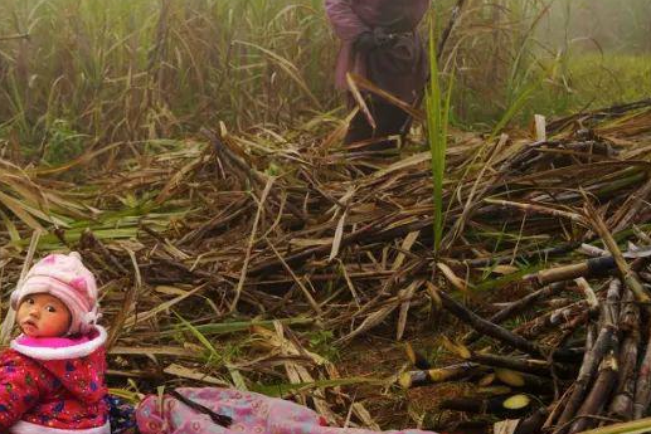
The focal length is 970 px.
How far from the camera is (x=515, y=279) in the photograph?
2447 millimetres

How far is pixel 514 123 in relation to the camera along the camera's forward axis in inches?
186

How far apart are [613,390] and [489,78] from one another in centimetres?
356

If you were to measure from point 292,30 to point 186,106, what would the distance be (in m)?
0.71

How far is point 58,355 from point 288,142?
2.14m

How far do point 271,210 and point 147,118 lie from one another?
197 cm

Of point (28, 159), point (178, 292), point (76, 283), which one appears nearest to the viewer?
point (76, 283)

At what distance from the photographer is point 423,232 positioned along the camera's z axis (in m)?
3.05

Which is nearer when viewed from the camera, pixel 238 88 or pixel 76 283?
pixel 76 283

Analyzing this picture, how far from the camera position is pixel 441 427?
215 centimetres

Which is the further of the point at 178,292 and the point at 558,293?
the point at 178,292

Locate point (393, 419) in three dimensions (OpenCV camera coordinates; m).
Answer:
(0.16, 0.48, 2.31)

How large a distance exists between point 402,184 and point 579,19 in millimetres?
3062

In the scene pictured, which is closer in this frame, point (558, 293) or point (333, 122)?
point (558, 293)

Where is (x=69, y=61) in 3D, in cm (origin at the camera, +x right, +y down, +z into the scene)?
(-144, -88, 537)

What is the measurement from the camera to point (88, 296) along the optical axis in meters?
2.18

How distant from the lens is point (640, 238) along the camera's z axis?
99.5 inches

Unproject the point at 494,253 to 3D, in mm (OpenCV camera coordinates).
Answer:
(492, 108, 2897)

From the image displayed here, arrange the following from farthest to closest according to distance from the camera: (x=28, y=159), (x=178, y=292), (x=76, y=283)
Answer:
(x=28, y=159)
(x=178, y=292)
(x=76, y=283)

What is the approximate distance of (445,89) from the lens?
4915mm

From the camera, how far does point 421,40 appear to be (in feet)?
14.0

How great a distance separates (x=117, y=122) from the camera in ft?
16.8

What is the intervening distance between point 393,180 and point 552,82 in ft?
7.00
